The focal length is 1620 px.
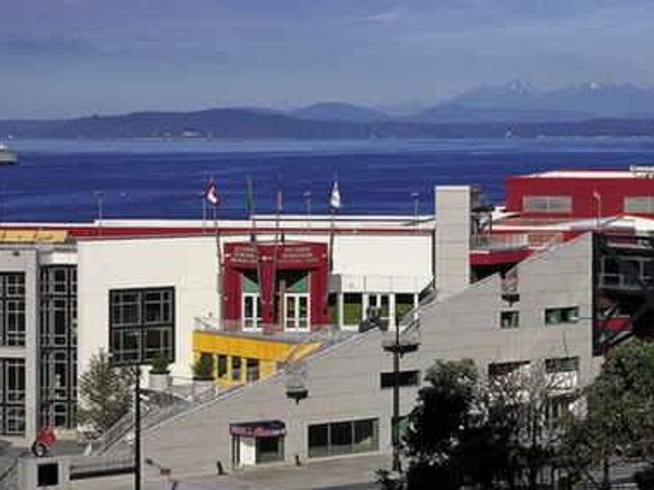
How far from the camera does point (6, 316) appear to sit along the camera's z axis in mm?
79056

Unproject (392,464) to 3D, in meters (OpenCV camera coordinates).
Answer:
(2.92, 9.82, 72.43)

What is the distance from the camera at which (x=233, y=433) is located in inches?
2842

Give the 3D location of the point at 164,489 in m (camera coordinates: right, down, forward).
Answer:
(-6.81, 10.26, 67.67)

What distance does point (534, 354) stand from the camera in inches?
3161

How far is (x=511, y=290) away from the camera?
79.6 meters

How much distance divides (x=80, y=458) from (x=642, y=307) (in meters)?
29.4

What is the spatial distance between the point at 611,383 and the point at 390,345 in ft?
92.1

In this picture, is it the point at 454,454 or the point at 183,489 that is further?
the point at 183,489

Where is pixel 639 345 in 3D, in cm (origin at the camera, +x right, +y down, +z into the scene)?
(925, 299, 4847)

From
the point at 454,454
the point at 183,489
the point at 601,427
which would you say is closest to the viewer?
the point at 454,454

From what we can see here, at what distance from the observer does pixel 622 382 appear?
48.0 m

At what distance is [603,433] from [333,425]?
97.4 feet

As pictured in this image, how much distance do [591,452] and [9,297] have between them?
132ft

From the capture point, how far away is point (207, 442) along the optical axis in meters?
71.5

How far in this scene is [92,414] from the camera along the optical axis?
75.4 metres

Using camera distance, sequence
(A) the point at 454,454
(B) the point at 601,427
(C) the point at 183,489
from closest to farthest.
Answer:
(A) the point at 454,454 < (B) the point at 601,427 < (C) the point at 183,489

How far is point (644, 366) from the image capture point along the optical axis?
47.0 meters

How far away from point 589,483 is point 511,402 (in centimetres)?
1535

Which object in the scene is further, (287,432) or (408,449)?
(287,432)

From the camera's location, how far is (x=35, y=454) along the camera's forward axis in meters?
67.8

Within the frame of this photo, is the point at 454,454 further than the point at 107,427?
No

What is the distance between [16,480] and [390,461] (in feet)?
57.9
